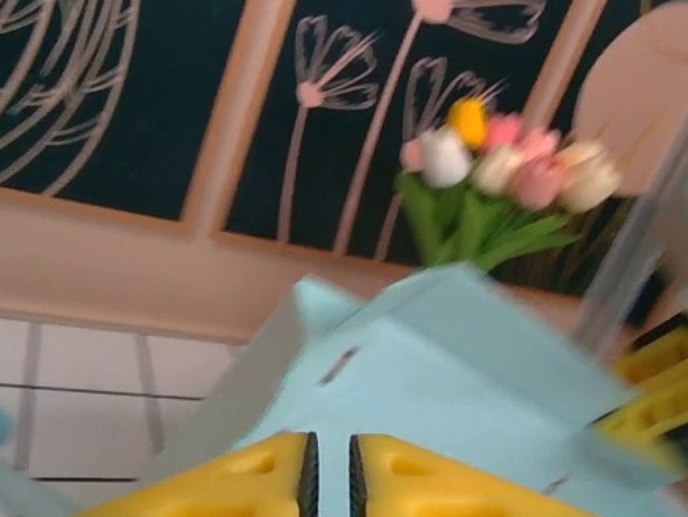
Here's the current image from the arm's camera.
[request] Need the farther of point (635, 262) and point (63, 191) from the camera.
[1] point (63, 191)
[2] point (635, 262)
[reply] 2
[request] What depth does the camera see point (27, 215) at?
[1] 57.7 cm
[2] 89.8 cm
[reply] 1
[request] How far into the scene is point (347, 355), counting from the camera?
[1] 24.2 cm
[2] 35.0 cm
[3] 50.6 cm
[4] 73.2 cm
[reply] 1
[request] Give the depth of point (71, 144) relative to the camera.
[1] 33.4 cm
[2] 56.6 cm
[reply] 2
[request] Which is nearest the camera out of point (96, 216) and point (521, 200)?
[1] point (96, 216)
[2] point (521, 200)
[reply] 2
